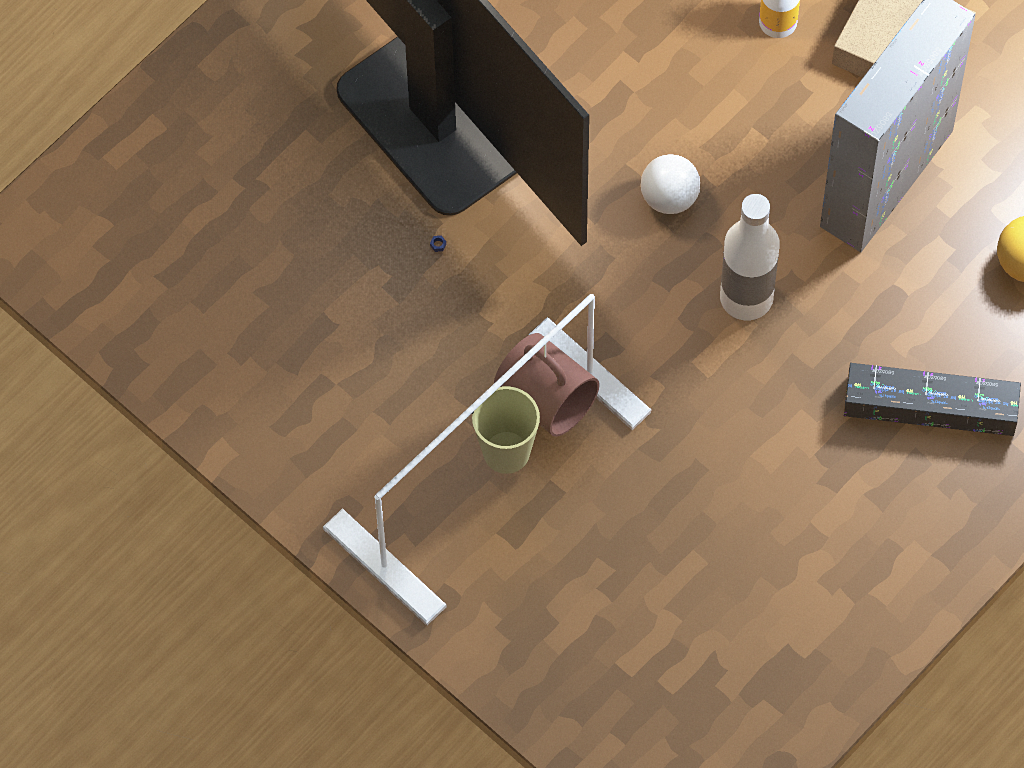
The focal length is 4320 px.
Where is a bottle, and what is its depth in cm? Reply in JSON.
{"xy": [750, 262], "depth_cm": 468.1}
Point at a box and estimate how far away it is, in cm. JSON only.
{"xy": [932, 399], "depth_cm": 473.2}
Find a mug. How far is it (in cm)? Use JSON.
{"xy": [551, 384], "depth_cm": 464.2}
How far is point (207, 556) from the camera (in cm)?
567.7
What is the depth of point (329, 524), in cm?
470.9
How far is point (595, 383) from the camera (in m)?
4.681
